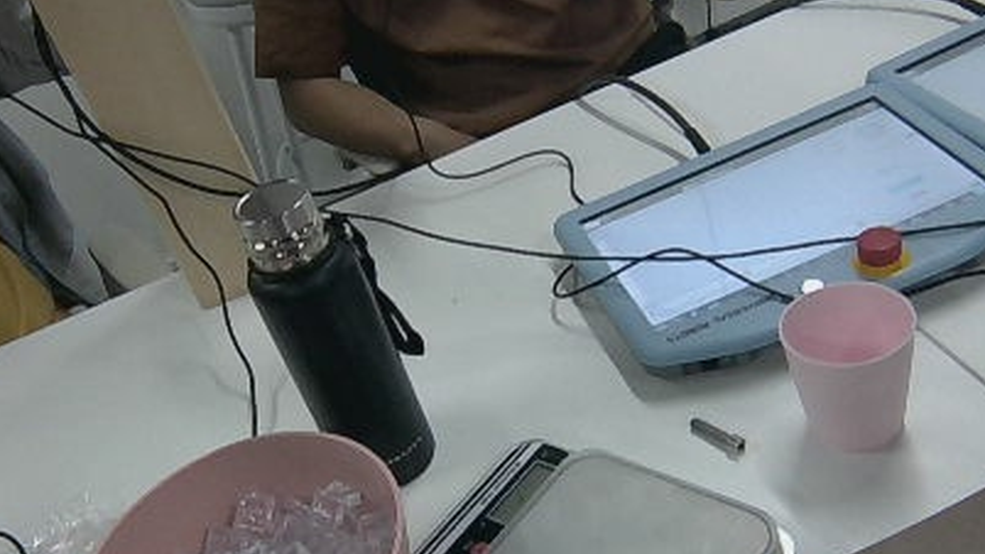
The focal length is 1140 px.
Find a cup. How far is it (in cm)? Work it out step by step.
Location: (846, 334)
Opposite edges: (847, 283), (847, 449)
Size in pixels = 449 - 283 = 166 px
Actual size ~ 10.0 cm
Distance = focal length * actual size / size in pixels = 1140 * 10.0 / 166 = 68.7 cm
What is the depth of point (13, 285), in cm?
130.9
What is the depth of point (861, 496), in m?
0.667
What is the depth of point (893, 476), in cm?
67.2
